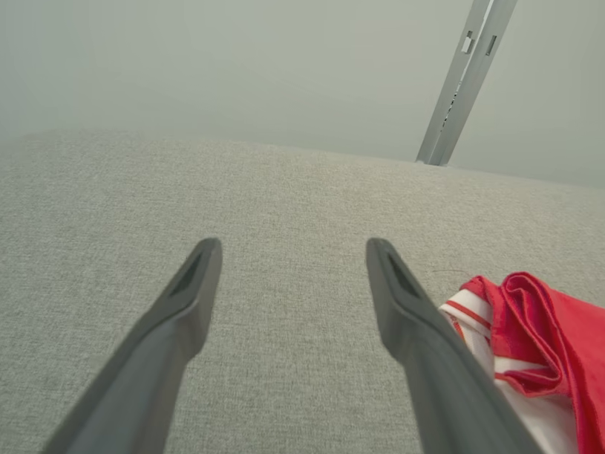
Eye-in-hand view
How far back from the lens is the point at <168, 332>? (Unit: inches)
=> 3
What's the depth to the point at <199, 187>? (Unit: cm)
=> 33
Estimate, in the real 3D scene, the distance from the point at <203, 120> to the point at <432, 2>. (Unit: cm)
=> 48
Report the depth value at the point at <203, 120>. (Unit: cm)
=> 74
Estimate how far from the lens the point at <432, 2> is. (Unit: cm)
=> 64
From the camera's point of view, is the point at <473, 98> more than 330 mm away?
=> yes
